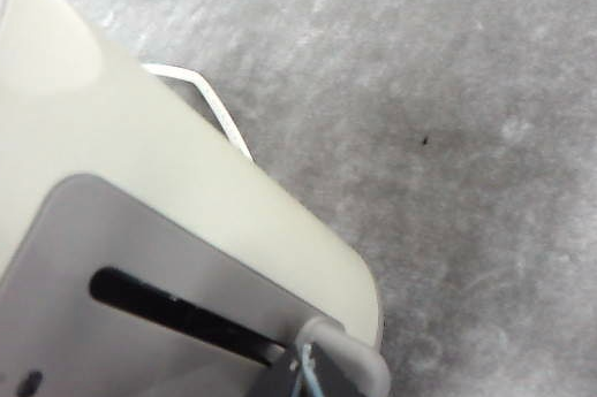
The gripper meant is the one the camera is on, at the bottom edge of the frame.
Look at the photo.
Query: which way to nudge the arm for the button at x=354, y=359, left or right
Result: Right
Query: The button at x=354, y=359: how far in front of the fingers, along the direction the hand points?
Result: 21 millimetres
